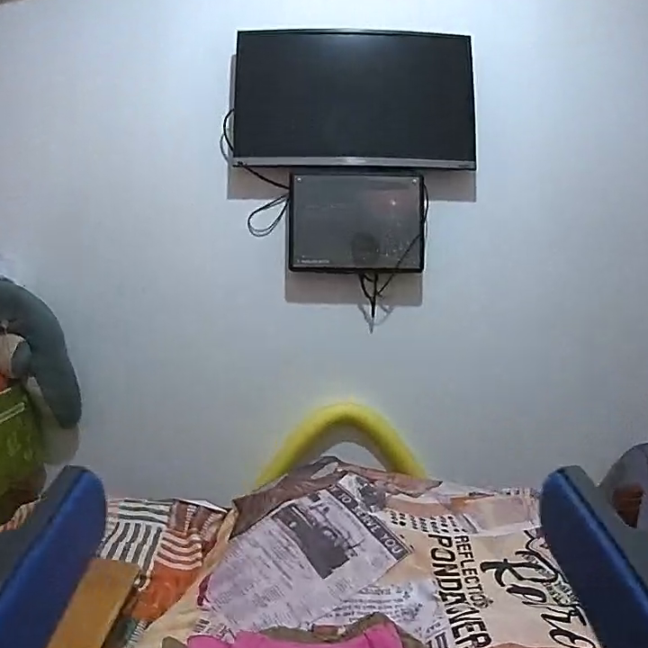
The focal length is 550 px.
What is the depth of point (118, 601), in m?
0.738
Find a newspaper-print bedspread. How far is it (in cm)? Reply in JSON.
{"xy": [510, 638], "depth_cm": 55.0}
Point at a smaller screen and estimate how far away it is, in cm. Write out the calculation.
Pixel: (356, 221)
Opposite edges: (290, 220), (423, 220)
Size in the image = 423 - 290 = 133 px
Actual size ≈ 38.9 cm
Distance = focal length · actual size / size in the image = 550 · 38.9 / 133 = 160.9 cm
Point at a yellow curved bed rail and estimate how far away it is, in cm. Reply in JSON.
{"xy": [342, 417], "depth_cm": 168.3}
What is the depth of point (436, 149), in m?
1.569
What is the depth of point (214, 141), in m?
1.643
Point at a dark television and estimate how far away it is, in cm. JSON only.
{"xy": [354, 97], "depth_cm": 155.5}
